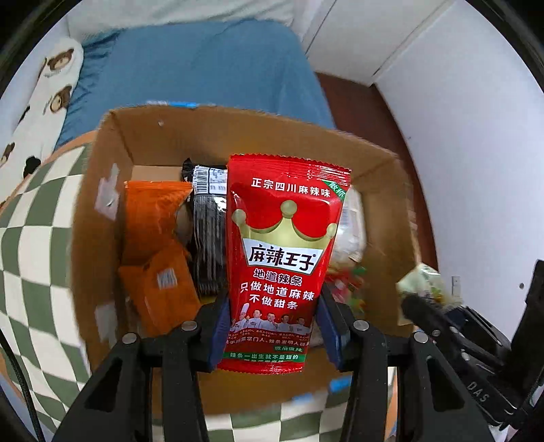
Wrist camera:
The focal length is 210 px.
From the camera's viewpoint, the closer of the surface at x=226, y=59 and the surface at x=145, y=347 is the surface at x=145, y=347.
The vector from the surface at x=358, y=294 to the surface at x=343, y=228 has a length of 0.097 m.
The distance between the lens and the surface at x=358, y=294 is 0.266 m.
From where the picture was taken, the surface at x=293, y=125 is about 0.180 m away.
